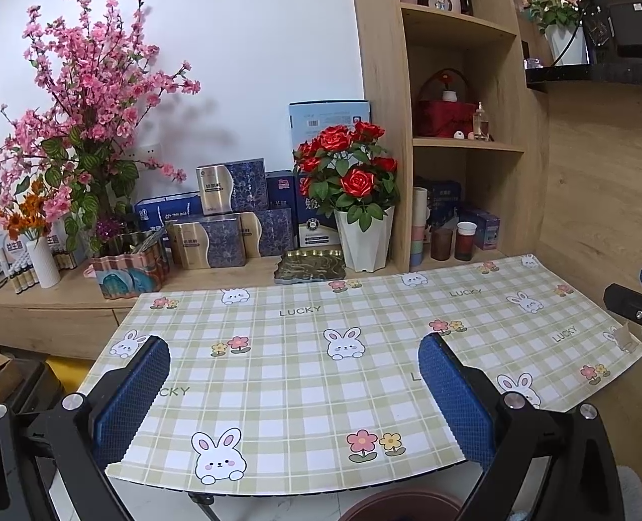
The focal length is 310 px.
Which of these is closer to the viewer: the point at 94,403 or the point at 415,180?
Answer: the point at 94,403
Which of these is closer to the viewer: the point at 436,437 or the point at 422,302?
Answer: the point at 436,437
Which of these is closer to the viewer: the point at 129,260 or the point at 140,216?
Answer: the point at 129,260
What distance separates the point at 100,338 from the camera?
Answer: about 81.6 cm
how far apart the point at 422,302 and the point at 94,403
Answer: about 69.9 cm
